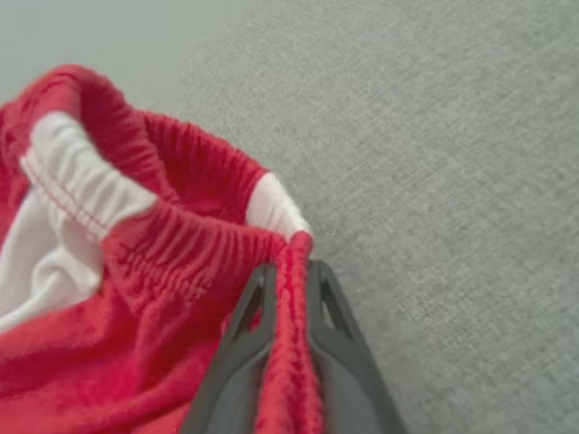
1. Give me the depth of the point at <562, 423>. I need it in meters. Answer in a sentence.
In camera coordinates, the point at <562, 423> has a depth of 0.081 m.
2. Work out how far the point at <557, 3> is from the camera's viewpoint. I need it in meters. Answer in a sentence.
Relative to the camera, the point at <557, 3> sits at a depth of 0.147 m.
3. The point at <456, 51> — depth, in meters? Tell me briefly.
The camera depth at the point at <456, 51> is 0.155 m.
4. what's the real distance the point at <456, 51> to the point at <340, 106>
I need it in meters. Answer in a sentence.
The distance of the point at <456, 51> from the point at <340, 106> is about 0.043 m.
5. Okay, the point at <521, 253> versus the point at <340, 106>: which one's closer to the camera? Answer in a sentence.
Of the point at <340, 106> and the point at <521, 253>, the one nearer the lens is the point at <521, 253>.
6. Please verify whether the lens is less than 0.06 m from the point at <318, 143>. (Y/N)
N
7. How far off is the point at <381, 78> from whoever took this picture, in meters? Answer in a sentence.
Relative to the camera, the point at <381, 78> sits at a depth of 0.165 m.
